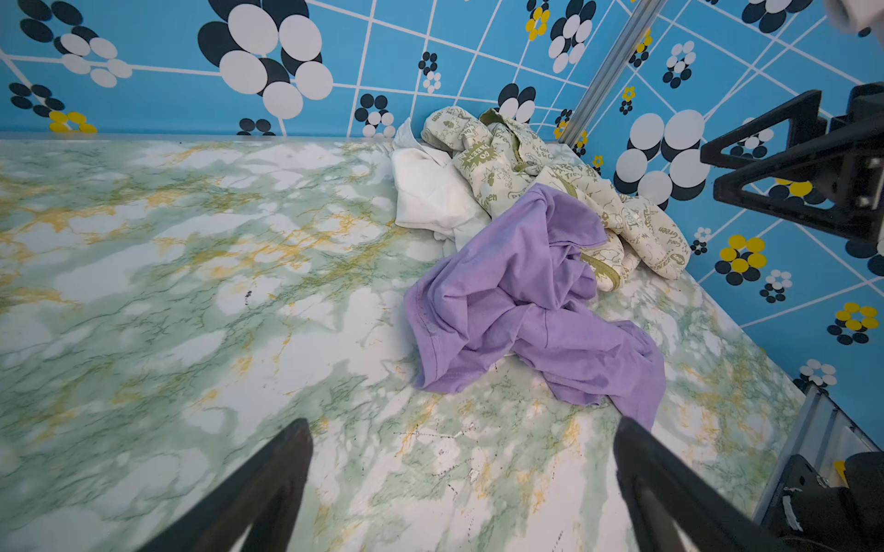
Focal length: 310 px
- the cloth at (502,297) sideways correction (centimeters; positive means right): 5
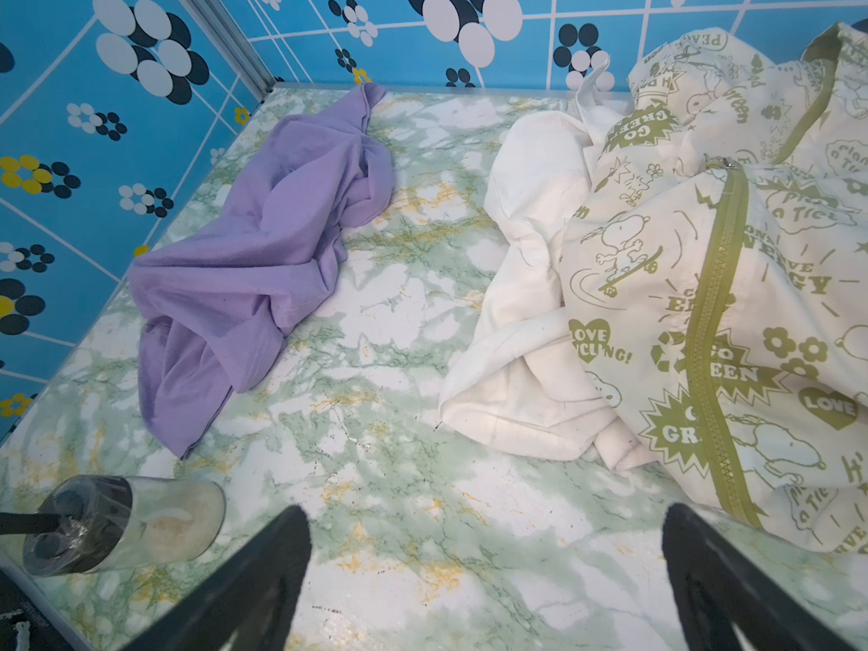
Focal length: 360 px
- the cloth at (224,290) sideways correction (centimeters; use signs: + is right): -29
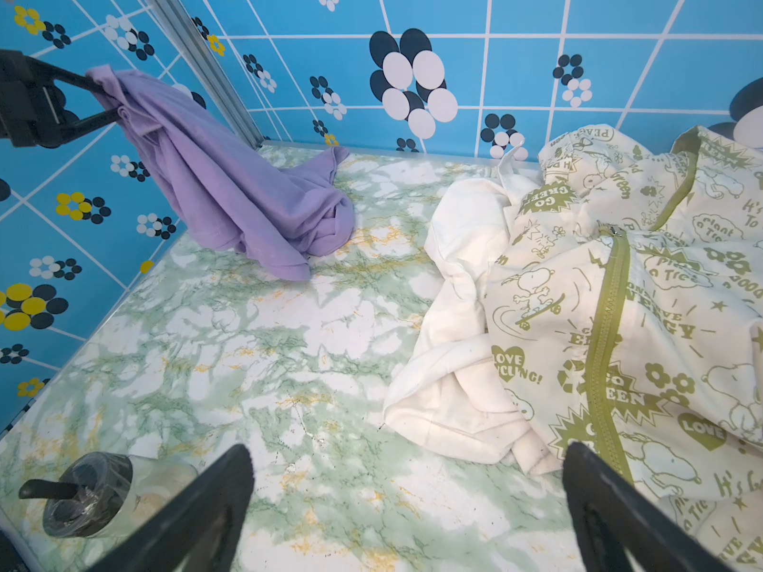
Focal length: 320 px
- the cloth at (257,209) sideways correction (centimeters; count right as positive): -20
